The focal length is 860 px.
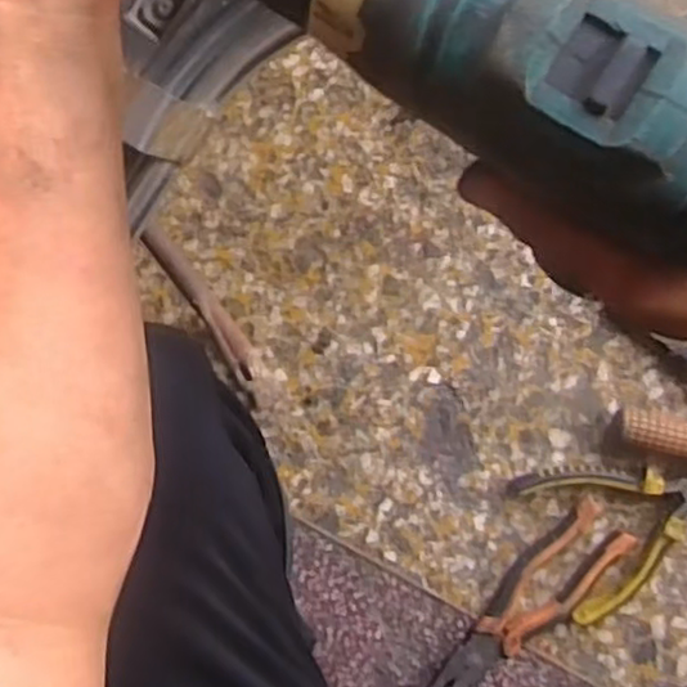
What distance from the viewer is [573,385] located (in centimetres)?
67.5

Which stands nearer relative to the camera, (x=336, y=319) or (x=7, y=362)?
(x=7, y=362)

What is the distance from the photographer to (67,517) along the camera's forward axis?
0.28 meters

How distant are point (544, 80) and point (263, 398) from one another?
0.53 metres

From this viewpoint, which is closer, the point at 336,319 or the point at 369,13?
the point at 369,13

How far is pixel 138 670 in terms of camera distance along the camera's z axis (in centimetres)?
35.1

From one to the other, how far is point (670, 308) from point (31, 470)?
0.20 meters

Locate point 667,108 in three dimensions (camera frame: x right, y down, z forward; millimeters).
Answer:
(73, -53, 193)

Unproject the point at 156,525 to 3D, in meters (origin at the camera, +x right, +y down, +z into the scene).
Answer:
(-0.076, 0.074, 0.353)

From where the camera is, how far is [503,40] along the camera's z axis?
19.7 centimetres

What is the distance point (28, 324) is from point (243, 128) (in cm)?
47.2

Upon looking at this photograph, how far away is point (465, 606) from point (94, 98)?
534 mm

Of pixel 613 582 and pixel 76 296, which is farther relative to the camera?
pixel 613 582

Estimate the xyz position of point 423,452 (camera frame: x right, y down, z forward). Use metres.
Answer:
(0.064, 0.086, 0.691)

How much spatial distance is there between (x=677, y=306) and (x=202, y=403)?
7.93 inches

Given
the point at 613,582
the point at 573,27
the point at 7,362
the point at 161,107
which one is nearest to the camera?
the point at 573,27

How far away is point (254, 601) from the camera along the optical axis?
1.255 feet

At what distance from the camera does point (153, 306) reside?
0.72 metres

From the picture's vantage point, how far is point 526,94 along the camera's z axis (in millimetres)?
199

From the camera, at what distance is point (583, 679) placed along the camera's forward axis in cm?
67.4

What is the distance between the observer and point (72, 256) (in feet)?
0.89

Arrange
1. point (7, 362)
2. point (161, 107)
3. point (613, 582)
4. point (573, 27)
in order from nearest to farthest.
point (573, 27)
point (7, 362)
point (161, 107)
point (613, 582)

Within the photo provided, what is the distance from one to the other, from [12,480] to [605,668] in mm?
546
